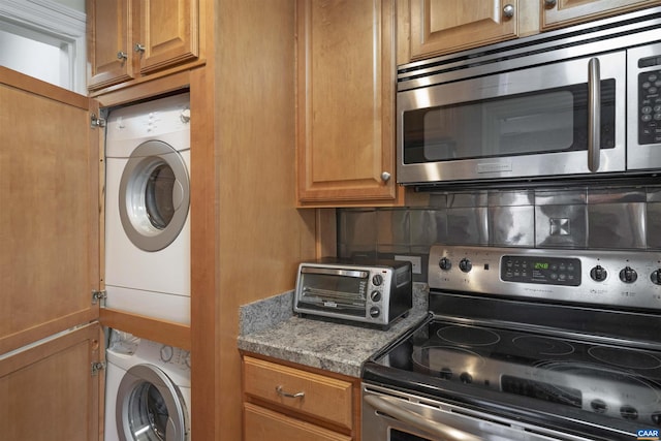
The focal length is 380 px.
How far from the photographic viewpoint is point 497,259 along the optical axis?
1483 millimetres

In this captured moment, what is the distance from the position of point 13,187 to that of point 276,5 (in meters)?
1.18

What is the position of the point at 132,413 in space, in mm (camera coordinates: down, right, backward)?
(863, -883, -1698)

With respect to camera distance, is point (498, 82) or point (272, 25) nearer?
point (498, 82)

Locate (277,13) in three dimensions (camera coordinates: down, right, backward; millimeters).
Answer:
(-846, -218, -1557)

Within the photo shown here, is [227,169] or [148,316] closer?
[227,169]

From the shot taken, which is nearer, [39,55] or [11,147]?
[11,147]

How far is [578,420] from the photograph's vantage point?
84 centimetres

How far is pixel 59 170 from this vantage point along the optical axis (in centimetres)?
147

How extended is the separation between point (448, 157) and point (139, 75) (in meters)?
1.24

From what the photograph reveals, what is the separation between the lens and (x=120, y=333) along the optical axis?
1715mm

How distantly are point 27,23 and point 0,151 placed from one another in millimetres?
683

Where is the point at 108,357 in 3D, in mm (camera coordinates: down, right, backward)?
(618, -996, -1710)

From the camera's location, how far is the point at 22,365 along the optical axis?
4.40 ft

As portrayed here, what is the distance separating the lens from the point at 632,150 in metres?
1.08

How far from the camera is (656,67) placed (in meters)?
1.05

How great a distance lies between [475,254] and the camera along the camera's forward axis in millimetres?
1525

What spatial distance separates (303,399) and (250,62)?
1207mm

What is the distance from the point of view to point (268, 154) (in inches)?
59.7

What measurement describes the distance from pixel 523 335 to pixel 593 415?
1.98 feet

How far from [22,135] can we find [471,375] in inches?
65.9
